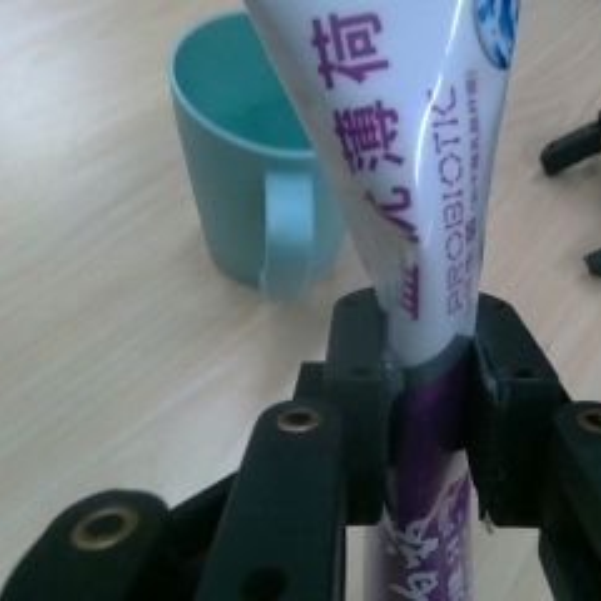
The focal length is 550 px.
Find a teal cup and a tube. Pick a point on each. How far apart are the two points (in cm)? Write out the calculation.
Teal cup: at (274, 231), depth ≈ 18.6 cm
Tube: at (391, 68), depth ≈ 6.6 cm
Difference in the image plane ≈ 3.5 cm
Depth difference = 18.6 − 6.6 = 12.0 cm
Distance = √(difference in the image plane² + depth difference²) = √(3.5² + 12.0²) = 12.5 cm
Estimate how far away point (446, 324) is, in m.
0.085
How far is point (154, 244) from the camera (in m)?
0.274
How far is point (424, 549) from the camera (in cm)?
9.8
